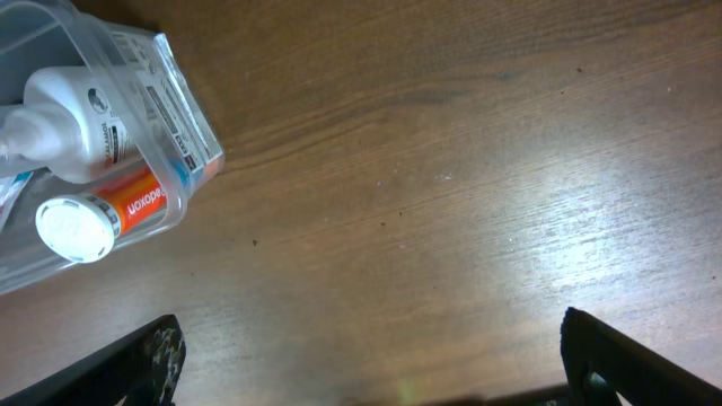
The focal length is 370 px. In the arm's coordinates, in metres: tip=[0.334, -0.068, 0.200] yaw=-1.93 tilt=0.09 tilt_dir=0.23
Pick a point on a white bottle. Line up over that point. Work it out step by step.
White bottle: at (63, 131)
Going straight down, the gripper lands at: (372, 153)
Offset right in the image ≈ -0.158 m
Offset up in the image ≈ 0.034 m
Image right, in the arm's axes = (cos(yaw), sin(yaw)) = (cos(-1.93), sin(-1.93)) = (-0.352, -0.936)
Image up, in the arm's axes = (-sin(yaw), cos(yaw)) = (0.936, -0.352)
Move = offset right · image right + offset up · image up = -0.158 · (-0.352, -0.936) + 0.034 · (0.936, -0.352) = (0.087, 0.136) m
Target = tip + move = (0.334, -0.068) + (0.087, 0.136) = (0.421, 0.068) m
Length of the move = √(0.087² + 0.136²) = 0.161 m
Lined up to begin with (within 0.02 m)? 0.161 ≥ 0.02, so no
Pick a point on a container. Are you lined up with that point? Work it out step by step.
Container: at (53, 35)
Going straight down, the gripper lands at: (372, 153)
Offset right in the image ≈ -0.175 m
Offset up in the image ≈ 0.081 m
Image right, in the arm's axes = (cos(yaw), sin(yaw)) = (cos(-1.93), sin(-1.93)) = (-0.352, -0.936)
Image up, in the arm's axes = (-sin(yaw), cos(yaw)) = (0.936, -0.352)
Move = offset right · image right + offset up · image up = -0.175 · (-0.352, -0.936) + 0.081 · (0.936, -0.352) = (0.137, 0.135) m
Target = tip + move = (0.334, -0.068) + (0.137, 0.135) = (0.471, 0.067) m
Length of the move = √(0.137² + 0.135²) = 0.192 m
Lined up (within 0.02 m)? 0.192 ≥ 0.02, so no
